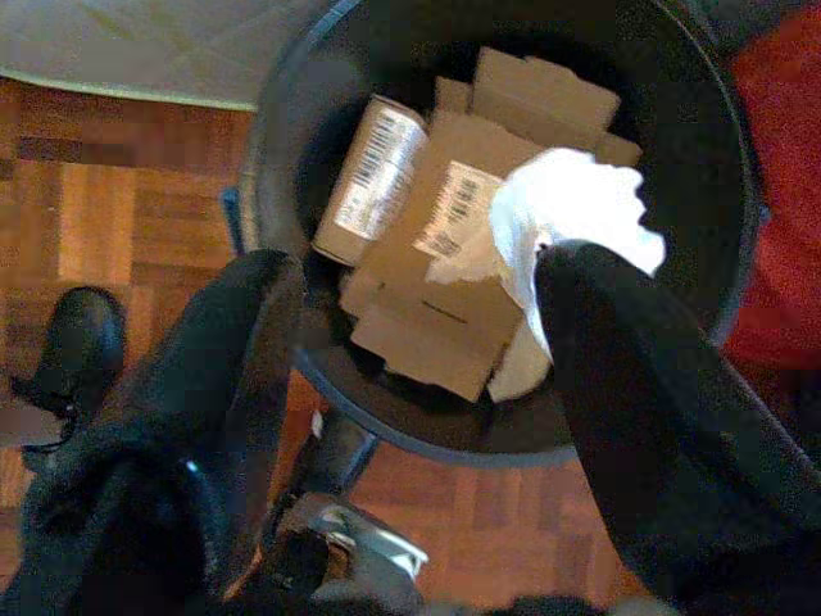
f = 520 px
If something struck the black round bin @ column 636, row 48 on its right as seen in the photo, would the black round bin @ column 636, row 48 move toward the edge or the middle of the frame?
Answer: The middle
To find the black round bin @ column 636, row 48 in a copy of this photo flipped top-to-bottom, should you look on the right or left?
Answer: Right
